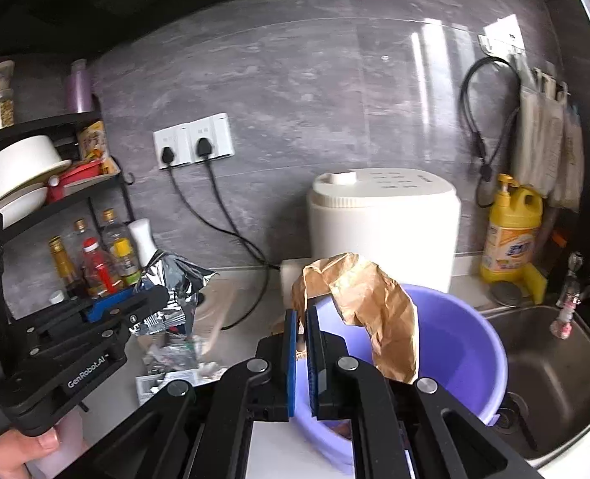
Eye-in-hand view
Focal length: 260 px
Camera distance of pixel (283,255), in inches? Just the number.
22.0
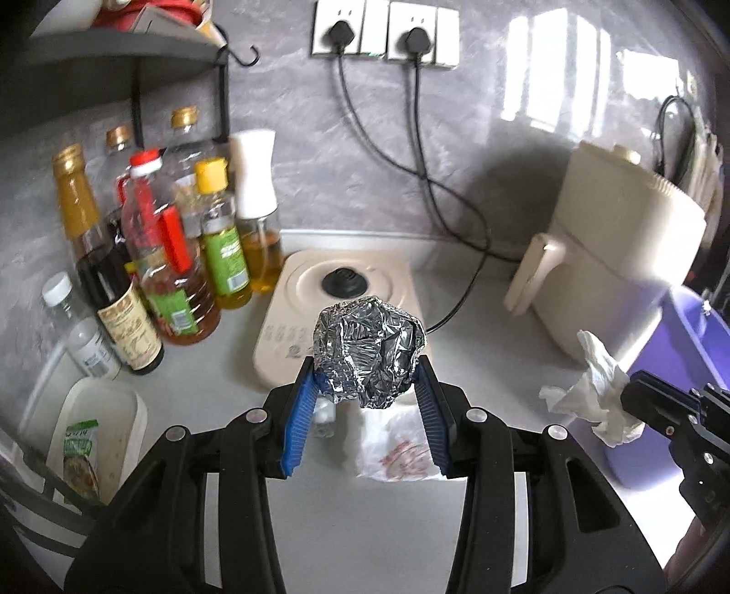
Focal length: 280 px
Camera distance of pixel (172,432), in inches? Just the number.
2.5
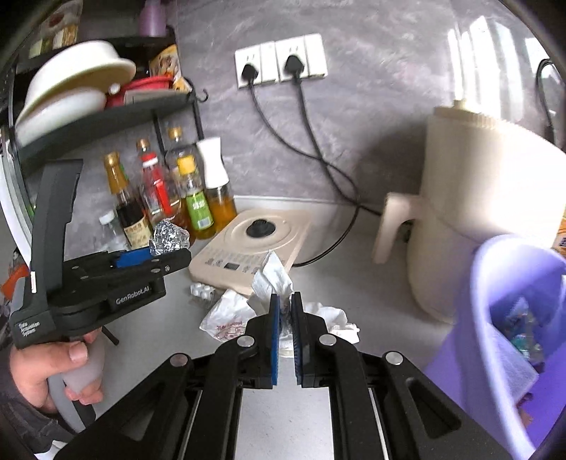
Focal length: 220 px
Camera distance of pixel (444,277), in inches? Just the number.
7.7
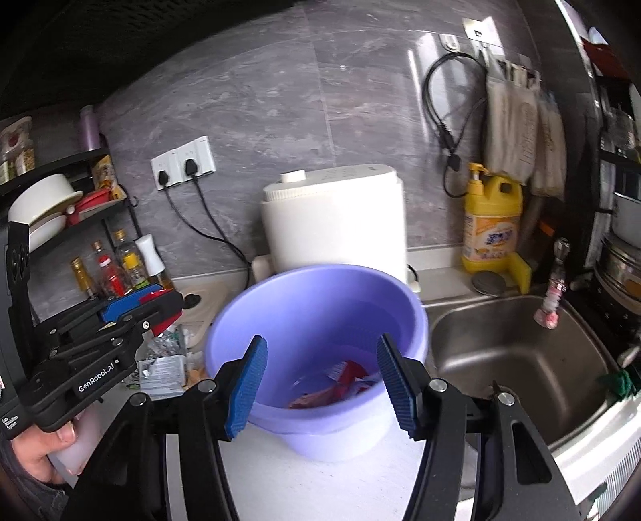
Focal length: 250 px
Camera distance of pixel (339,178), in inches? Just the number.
11.6
